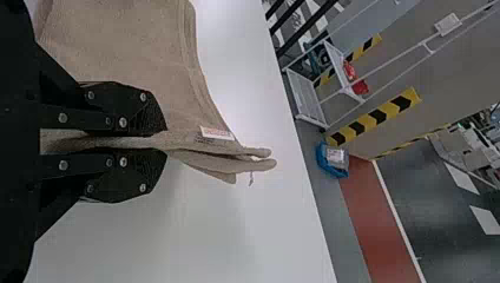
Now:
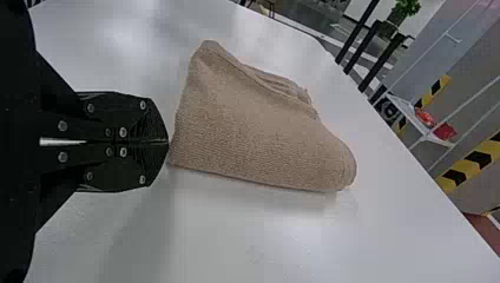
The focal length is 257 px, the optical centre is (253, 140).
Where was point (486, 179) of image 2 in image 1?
[379, 133]
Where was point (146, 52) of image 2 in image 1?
out of view
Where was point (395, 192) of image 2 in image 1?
[252, 142]
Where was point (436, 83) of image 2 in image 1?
[369, 40]
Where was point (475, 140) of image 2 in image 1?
[380, 100]
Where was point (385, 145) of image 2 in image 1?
[266, 97]
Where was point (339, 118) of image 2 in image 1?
[231, 63]
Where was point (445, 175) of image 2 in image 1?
[350, 125]
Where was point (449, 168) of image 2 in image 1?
[355, 120]
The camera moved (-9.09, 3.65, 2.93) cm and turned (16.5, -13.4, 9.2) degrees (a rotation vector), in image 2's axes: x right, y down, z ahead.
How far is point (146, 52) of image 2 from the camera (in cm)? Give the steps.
Same point in image 1: out of view, so can't triangulate
Estimated depth ≈ 35.5 cm
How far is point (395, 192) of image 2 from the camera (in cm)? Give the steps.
Same point in image 1: (252, 142)
Lens distortion: small
With the camera's turn undone = (252, 142) rotated by (-16.5, 13.4, -9.2) degrees = (321, 215)
Disparity in x = 321 - 395 = -74 px
Pixels from centre = 321 - 253 = 68 px
Depth = (focal length × move right - pixels from centre × move ahead) / disparity = (257 × (-9.09) - 68 × 2.93) / (-74) = (-2336.13 - 199.24) / (-74) = -2535.37 / (-74) = 34.3 cm
